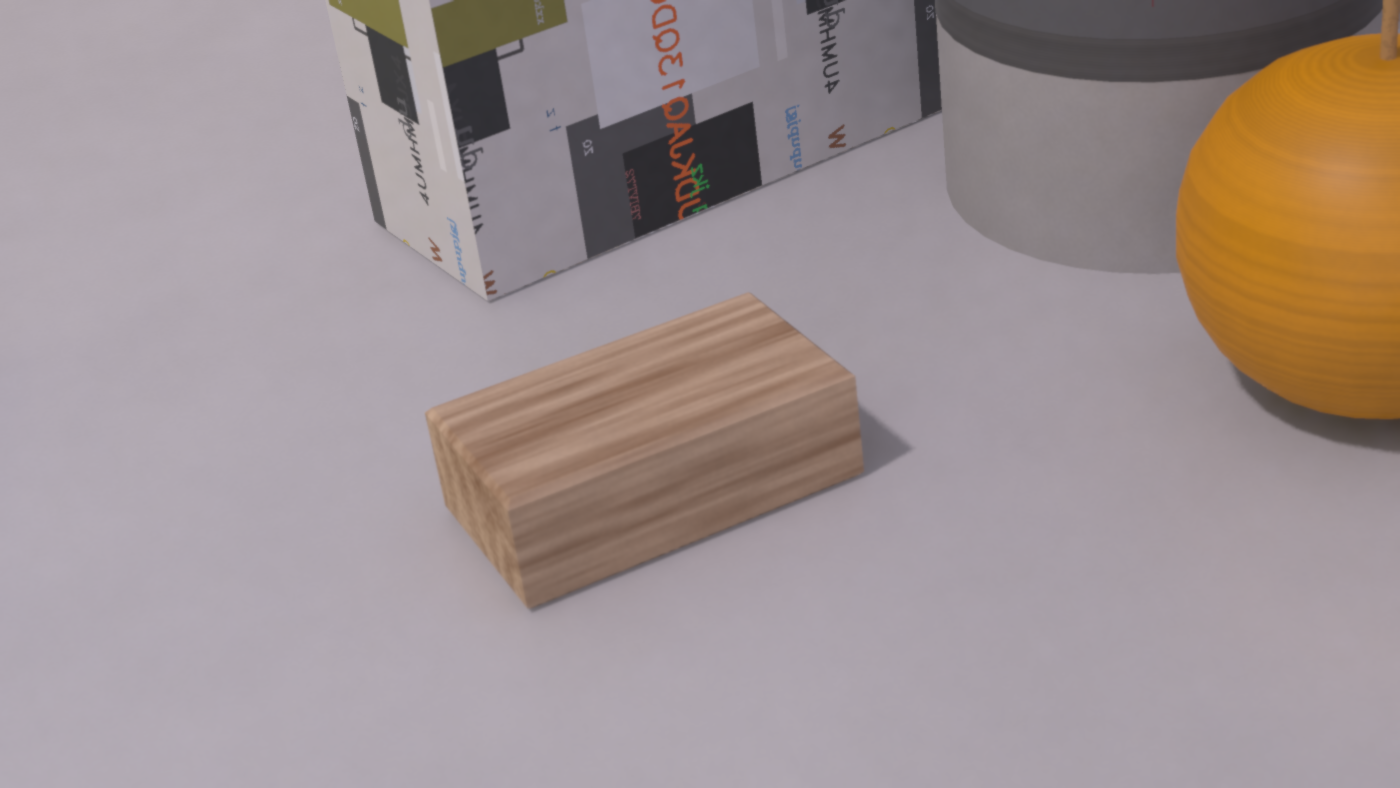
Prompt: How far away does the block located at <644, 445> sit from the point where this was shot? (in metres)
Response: About 0.334 m

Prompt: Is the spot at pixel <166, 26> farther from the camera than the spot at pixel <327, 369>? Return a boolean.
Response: True

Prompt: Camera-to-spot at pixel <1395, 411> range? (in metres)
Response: About 0.337 m

